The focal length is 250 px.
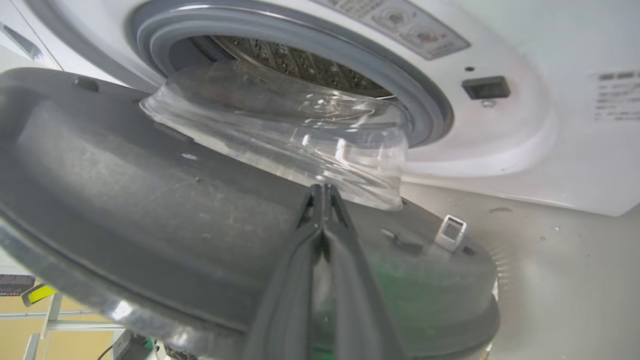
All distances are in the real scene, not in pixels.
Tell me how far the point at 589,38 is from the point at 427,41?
66mm

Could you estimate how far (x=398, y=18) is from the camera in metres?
0.118

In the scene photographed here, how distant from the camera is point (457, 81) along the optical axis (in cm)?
15.7

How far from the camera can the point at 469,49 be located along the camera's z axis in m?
0.122

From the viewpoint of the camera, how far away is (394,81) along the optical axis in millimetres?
171

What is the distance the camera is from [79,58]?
0.271 m

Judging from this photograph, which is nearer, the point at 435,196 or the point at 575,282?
the point at 575,282

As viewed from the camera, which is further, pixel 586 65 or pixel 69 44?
pixel 69 44

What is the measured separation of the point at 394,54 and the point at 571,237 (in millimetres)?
549

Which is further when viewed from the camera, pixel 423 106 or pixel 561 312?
pixel 561 312

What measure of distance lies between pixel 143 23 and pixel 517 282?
0.692 m

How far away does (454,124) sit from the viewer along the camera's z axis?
224 millimetres

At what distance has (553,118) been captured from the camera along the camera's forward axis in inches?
5.71

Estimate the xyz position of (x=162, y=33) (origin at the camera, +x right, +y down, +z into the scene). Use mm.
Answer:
(-116, -109, 182)

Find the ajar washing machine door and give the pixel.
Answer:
(125, 190)

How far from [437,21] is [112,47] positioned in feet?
1.031

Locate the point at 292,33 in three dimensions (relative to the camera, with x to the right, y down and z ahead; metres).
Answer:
(-0.015, -0.089, 0.151)

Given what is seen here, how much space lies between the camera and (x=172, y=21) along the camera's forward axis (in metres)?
0.165
